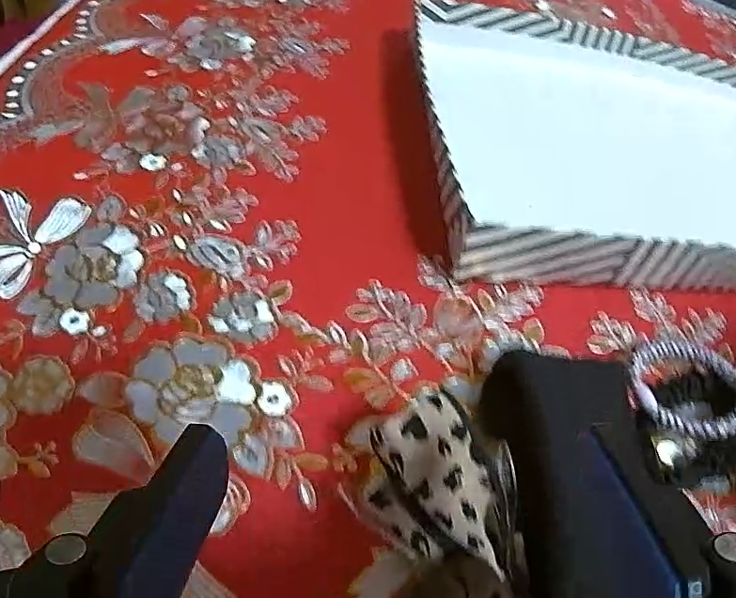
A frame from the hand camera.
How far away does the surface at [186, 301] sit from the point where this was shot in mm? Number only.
239
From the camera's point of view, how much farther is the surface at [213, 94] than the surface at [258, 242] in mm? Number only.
69
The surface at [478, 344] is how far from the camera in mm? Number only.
242
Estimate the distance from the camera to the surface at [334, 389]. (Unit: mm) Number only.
221
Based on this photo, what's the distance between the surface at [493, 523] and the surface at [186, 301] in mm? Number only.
152
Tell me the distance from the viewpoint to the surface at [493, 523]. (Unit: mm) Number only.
173
